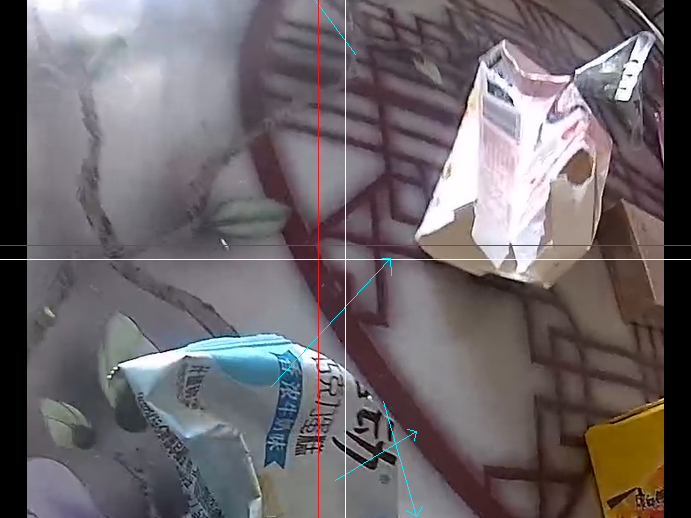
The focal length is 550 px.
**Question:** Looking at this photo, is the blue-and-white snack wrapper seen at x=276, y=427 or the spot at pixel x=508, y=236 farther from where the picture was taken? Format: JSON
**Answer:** {"value": "spot at pixel x=508, y=236"}

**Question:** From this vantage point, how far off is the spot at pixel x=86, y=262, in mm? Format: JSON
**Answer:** {"value_mm": 149}

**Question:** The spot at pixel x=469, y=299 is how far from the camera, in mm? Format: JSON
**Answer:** {"value_mm": 201}

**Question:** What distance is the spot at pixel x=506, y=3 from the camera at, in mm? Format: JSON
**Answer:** {"value_mm": 377}

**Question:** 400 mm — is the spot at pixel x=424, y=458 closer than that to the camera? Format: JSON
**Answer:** {"value": true}

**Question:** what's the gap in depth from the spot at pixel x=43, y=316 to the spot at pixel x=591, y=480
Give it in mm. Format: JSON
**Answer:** {"value_mm": 52}

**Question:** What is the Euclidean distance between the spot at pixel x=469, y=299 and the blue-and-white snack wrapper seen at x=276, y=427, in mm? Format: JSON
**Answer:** {"value_mm": 109}

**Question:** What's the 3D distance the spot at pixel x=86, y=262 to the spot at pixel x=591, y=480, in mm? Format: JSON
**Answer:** {"value_mm": 198}

